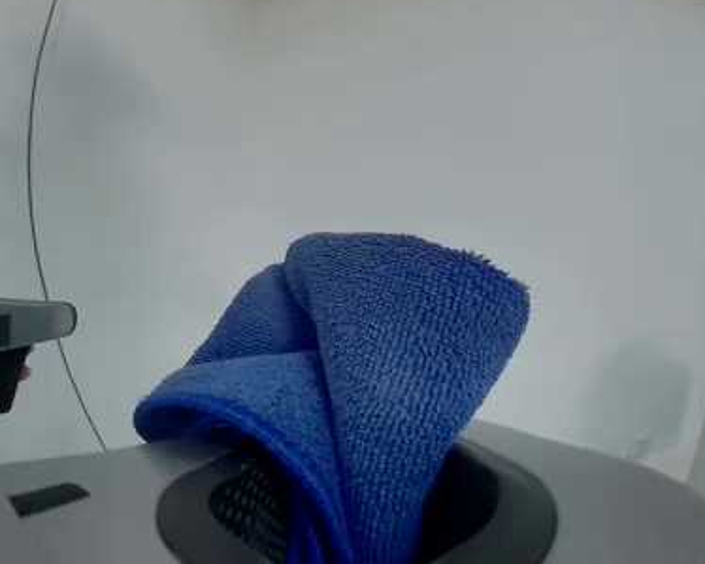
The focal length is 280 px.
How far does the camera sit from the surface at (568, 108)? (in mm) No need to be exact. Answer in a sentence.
The surface at (568, 108) has a depth from the camera of 716 millimetres.
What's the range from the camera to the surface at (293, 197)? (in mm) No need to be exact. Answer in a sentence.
The camera depth at the surface at (293, 197) is 1004 millimetres.
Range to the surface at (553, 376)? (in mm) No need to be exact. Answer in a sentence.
From where the picture was taken, the surface at (553, 376) is about 806 millimetres away.
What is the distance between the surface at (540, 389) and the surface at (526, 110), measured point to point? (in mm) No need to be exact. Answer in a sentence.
The Euclidean distance from the surface at (540, 389) to the surface at (526, 110) measures 940 millimetres.
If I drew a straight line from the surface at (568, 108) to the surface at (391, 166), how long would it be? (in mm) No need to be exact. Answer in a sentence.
Going straight from the surface at (568, 108) to the surface at (391, 166) covers 654 millimetres.
